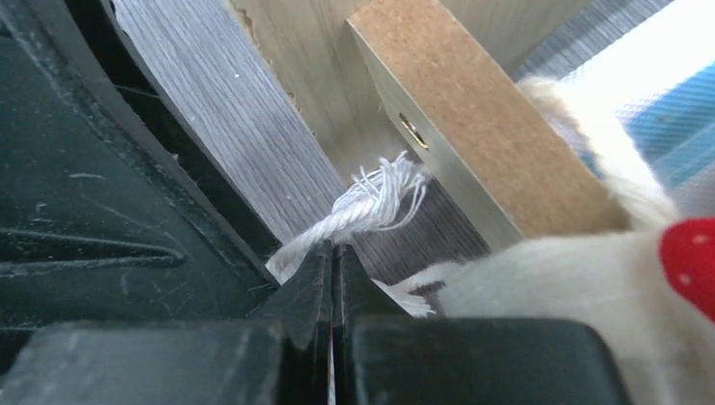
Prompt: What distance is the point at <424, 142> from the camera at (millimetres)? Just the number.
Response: 79

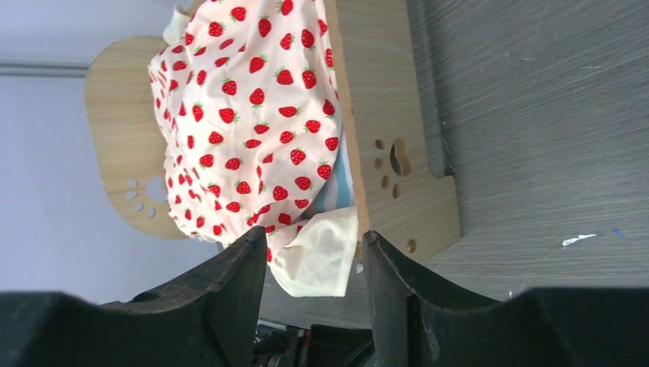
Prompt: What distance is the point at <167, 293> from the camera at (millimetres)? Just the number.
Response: 69

